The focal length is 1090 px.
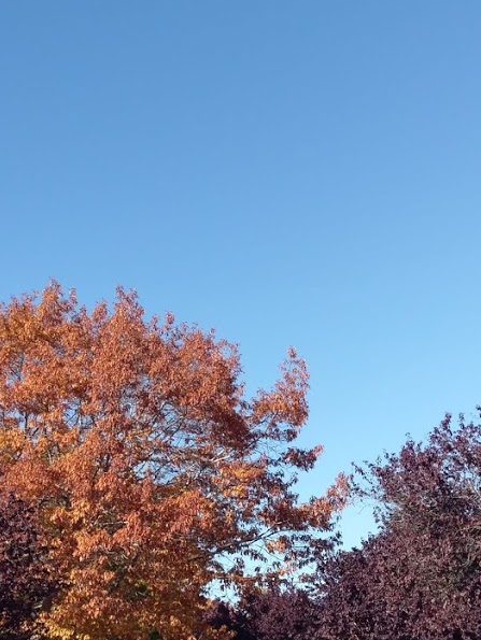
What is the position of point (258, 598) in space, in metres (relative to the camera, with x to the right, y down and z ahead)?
(0.87, 13.21, 50.66)

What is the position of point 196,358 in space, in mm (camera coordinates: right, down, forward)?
(-1170, 1053, 28864)

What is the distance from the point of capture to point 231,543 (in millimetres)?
27863

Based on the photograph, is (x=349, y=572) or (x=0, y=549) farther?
(x=349, y=572)

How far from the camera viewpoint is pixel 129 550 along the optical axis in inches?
992

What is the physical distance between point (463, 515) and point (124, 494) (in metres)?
7.79

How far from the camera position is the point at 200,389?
27.6m

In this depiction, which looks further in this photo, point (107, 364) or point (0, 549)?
point (107, 364)

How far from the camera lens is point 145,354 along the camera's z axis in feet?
92.2

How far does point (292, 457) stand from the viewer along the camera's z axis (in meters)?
29.3

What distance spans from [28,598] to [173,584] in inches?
355

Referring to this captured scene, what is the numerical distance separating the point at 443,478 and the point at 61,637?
34.1ft

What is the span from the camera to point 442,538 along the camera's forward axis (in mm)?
24008

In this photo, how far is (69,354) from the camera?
2839cm

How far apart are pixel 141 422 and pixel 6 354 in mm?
4257

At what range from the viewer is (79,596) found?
80.4 ft

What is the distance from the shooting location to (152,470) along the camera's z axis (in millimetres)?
28403

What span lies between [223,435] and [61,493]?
4.71 meters

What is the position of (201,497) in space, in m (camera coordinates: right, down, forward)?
(-0.95, 4.35, 26.32)

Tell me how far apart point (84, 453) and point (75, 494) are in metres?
0.98
